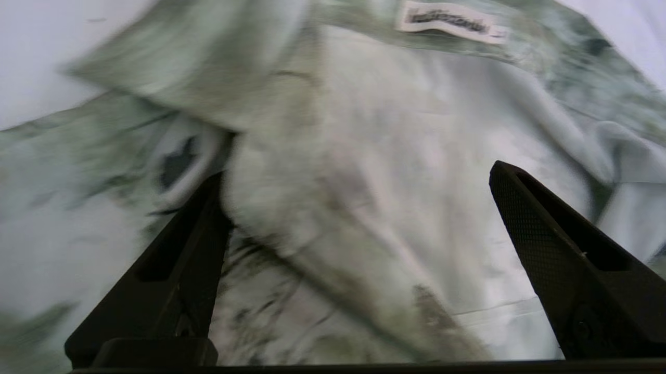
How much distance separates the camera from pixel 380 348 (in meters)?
0.134

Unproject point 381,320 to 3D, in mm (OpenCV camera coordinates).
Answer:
(19, 48, 130)

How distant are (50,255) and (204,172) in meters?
0.051

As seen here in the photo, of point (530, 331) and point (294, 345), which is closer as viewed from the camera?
point (294, 345)

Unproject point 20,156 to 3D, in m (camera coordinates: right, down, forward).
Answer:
(-0.094, -0.012, 0.103)

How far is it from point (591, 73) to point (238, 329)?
10.74 inches

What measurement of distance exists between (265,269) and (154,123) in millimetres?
65

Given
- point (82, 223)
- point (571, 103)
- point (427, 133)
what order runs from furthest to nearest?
point (571, 103), point (427, 133), point (82, 223)

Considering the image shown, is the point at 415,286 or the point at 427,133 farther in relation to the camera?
the point at 427,133

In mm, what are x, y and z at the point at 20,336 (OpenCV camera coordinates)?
(-85, 38, 93)

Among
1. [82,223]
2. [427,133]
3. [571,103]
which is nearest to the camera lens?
[82,223]

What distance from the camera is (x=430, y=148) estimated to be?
0.168 meters

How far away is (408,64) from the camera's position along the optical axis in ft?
0.560

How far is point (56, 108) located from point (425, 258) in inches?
5.86

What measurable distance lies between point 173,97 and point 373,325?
0.376ft

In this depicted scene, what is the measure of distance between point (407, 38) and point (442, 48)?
0.022m

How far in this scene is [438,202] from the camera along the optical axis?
16.2 centimetres

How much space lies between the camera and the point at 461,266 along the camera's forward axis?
158mm

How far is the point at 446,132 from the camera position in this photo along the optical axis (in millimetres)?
175

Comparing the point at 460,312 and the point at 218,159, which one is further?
the point at 460,312

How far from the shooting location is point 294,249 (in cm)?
12.4

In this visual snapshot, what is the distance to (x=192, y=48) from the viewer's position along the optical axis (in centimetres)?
12.9

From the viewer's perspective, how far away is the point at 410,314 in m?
0.133
